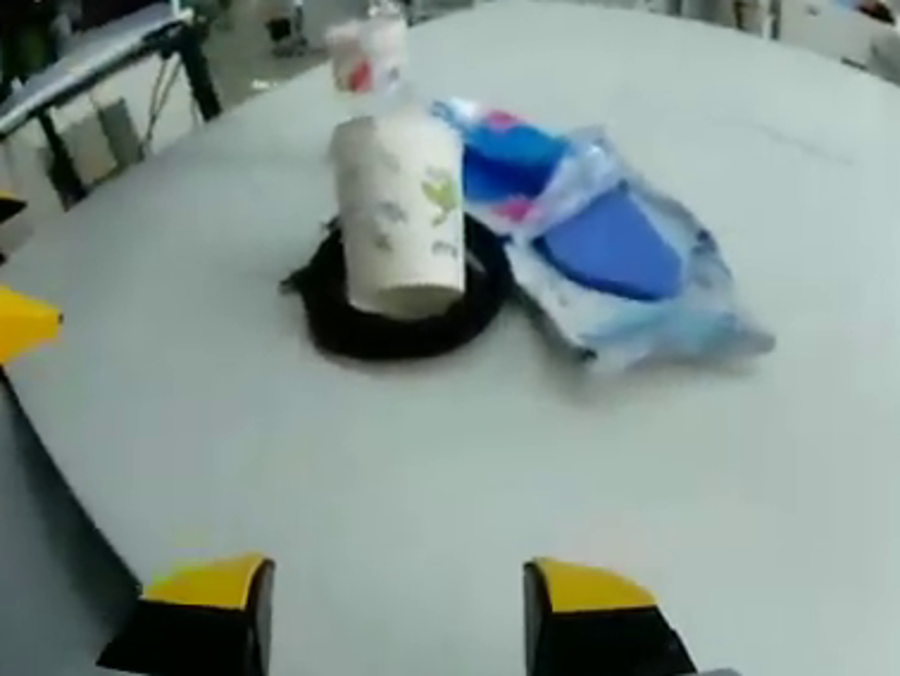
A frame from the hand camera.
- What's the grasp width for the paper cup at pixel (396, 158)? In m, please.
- 0.054 metres.
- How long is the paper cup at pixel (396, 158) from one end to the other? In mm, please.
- 94 millimetres.
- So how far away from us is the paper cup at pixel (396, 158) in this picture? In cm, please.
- 21.3 centimetres.
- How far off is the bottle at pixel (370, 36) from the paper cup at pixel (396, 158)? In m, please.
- 0.161 metres.
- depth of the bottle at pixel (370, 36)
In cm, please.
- 31.0 centimetres.
